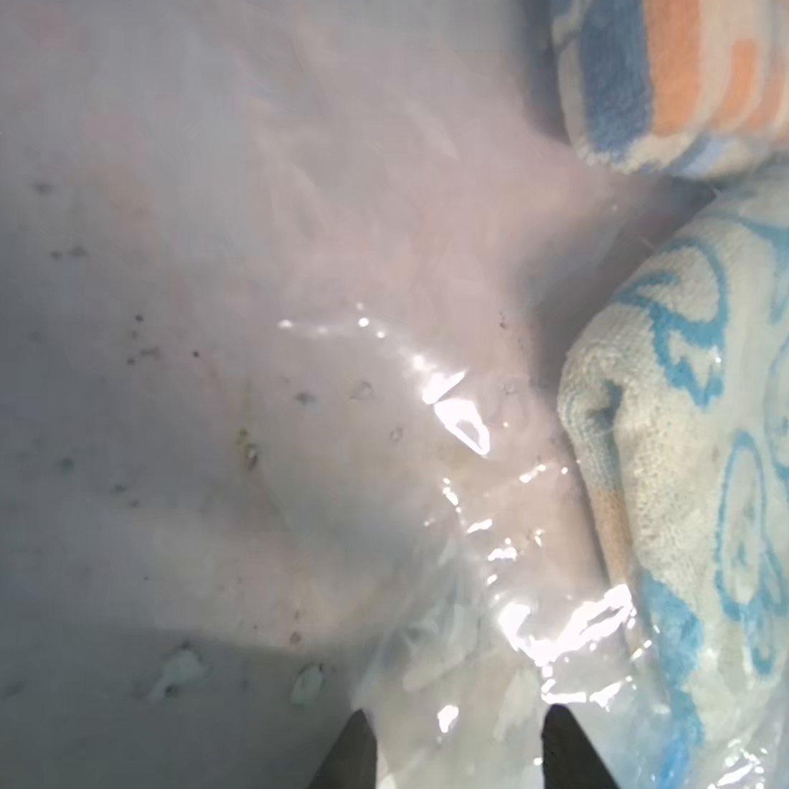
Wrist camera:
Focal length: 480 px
end effector approach distance the vacuum bag located at 533,628	3.3 centimetres
gripper lateral delta to the vacuum bag located at 533,628	Right: 1.9 centimetres
